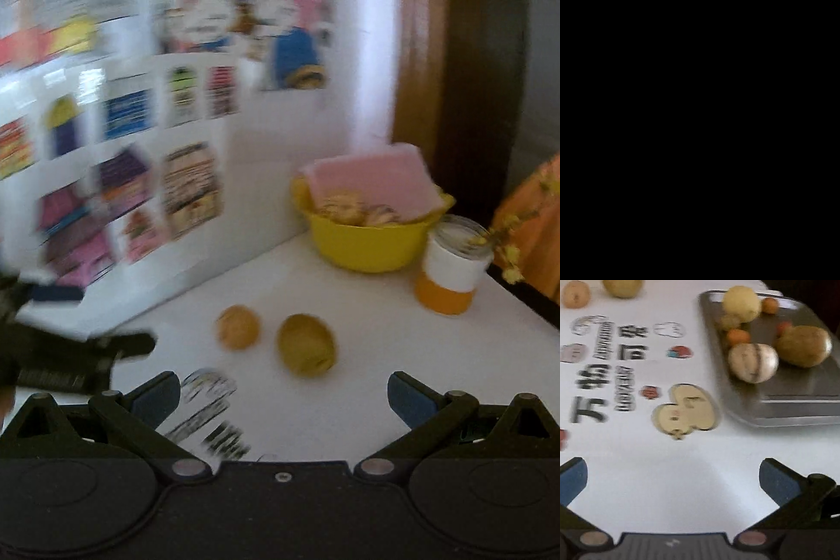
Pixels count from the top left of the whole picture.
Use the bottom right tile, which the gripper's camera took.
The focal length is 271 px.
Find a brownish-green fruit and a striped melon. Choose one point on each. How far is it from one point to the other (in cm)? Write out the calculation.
Brownish-green fruit: at (804, 345), depth ≈ 28.8 cm
Striped melon: at (750, 362), depth ≈ 26.4 cm
Offset in the image plane ≈ 7.9 cm
Depth offset = 28.8 − 26.4 = 2.4 cm
Straight-line distance = √(offset in the image plane² + depth offset²) = √(7.9² + 2.4²) = 8.3 cm
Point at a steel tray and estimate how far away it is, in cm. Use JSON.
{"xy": [799, 419], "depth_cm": 23.7}
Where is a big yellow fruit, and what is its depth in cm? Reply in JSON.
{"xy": [742, 304], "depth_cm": 35.7}
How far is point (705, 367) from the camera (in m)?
0.302
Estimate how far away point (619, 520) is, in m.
0.169
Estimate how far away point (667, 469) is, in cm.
20.3
